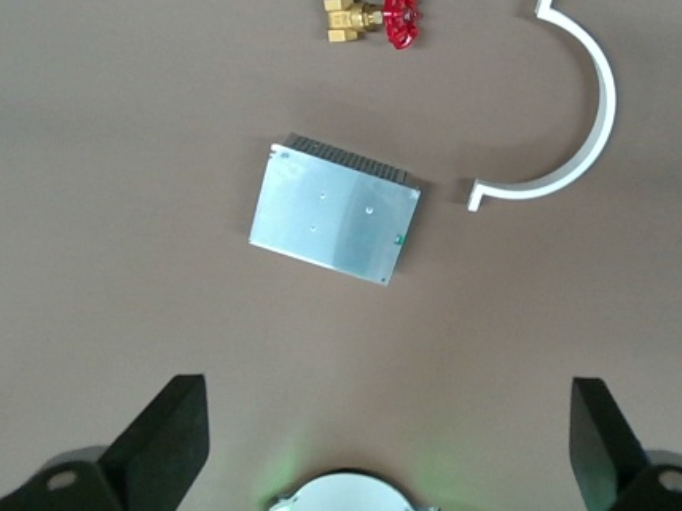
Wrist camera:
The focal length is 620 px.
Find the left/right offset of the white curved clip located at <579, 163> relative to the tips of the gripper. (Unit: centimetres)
Right: 13.9 centimetres.
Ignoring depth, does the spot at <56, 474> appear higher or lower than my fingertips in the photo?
Lower.
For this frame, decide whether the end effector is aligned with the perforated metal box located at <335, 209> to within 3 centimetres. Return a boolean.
False
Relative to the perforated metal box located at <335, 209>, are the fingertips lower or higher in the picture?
Lower.
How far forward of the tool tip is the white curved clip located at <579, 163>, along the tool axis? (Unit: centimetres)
36.7 centimetres.
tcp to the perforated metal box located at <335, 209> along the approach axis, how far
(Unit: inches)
14.5 inches.
